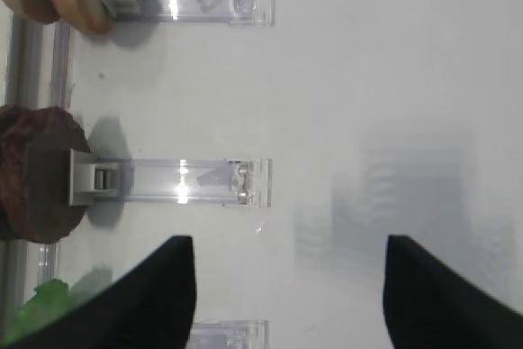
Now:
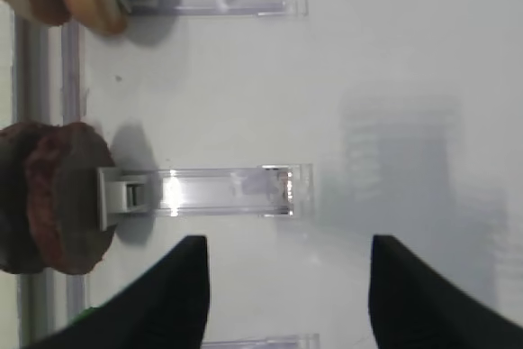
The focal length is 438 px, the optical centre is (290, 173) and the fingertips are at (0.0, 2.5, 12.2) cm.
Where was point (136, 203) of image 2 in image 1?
[106, 186]
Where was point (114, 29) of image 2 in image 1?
[97, 29]
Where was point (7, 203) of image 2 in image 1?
out of view
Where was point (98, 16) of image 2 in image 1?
[80, 14]
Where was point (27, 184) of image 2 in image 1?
[2, 154]
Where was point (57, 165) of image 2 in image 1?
[29, 139]
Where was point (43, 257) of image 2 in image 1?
[10, 221]
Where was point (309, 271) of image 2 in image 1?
[263, 260]
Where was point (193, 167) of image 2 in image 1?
[163, 158]
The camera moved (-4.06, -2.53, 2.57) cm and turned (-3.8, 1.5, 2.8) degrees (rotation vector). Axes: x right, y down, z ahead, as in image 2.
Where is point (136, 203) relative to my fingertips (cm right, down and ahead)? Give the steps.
Same point in image 1: (106, 186)
Lens distortion: small
Corrected for the turn = (106, 186) rotated by (3.8, -1.5, -2.8) degrees = (93, 166)
Disparity in x = 93 − 136 = -43 px
Pixels from centre = 93 − 290 = -197 px
Depth = (focal length × move right − pixels from centre × move ahead) / disparity = (438 × (-4.06) − (-197) × 2.57) / (-43) = (-1778.28 − (-506.29)) / (-43) = -1271.99 / (-43) = 29.6 cm
Right of the camera = (x − centre x) × depth / focal length = (136 − 290) × 29.6 / 438 = -10.4 cm
Down from the camera = (y − centre y) × depth / focal length = (203 − 173) × 29.6 / 438 = 2.0 cm
From the fingertips = (right, down, depth) − fingertips = (-10.4, 2.0, 29.6) − (0.0, 2.5, 12.2) = (-10.4, -0.5, 17.4) cm
Between the fingers? no
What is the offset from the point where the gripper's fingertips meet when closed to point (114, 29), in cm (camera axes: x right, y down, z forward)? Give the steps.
Same point in image 1: (97, 29)
Lens distortion: small
Corrected for the turn = (97, 29) rotated by (3.8, -1.5, -2.8) degrees = (70, 4)
Disparity in x = 70 − 114 = -44 px
Pixels from centre = 70 − 290 = -220 px
Depth = (focal length × move right − pixels from centre × move ahead) / disparity = (438 × (-4.06) − (-220) × 2.57) / (-44) = (-1778.28 − (-565.4)) / (-44) = -1212.88 / (-44) = 27.6 cm
Right of the camera ≈ -11.0 cm
Down from the camera ≈ -9.0 cm
From the fingertips = (right, down, depth) − fingertips = (-11.0, -9.0, 27.6) − (0.0, 2.5, 12.2) = (-11.0, -11.5, 15.4) cm
Between the fingers? no
